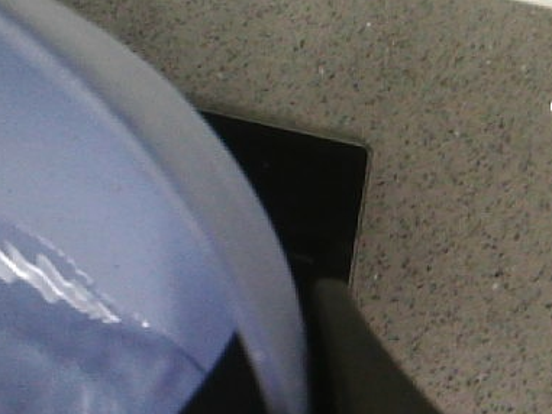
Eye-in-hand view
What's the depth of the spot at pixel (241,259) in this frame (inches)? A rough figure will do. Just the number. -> 4
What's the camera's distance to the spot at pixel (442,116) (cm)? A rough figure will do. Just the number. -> 37
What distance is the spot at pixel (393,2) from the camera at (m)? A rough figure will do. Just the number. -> 0.38
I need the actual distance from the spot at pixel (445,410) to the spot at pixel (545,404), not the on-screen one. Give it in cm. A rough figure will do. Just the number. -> 5
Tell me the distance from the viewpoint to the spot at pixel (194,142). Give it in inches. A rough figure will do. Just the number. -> 4
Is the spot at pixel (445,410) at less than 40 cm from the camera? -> yes
